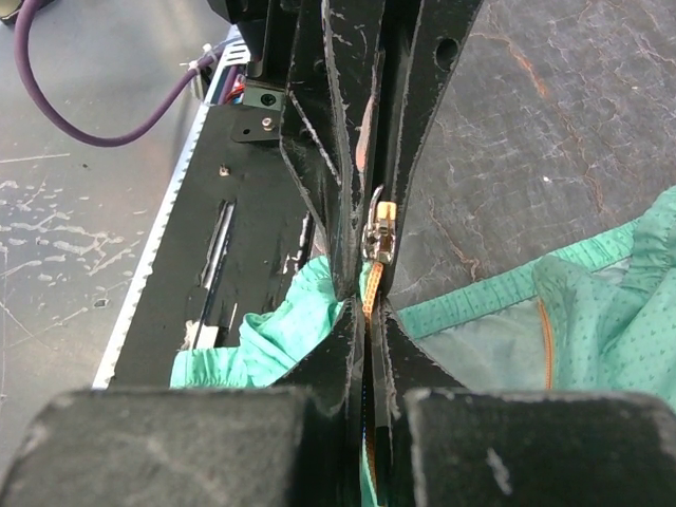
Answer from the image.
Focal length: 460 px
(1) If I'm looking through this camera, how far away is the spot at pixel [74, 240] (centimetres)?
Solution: ~38.1 cm
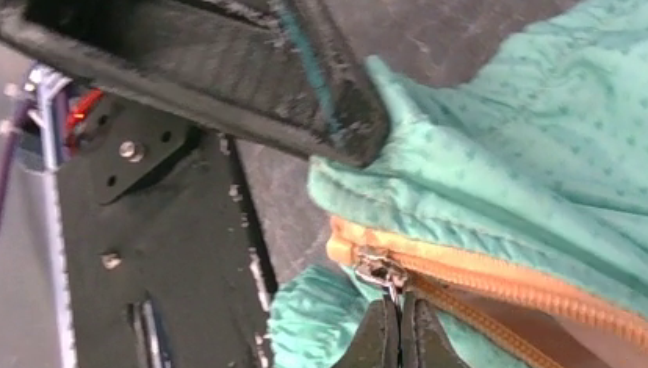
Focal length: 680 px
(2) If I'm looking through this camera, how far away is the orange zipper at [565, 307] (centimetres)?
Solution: ~12.9 cm
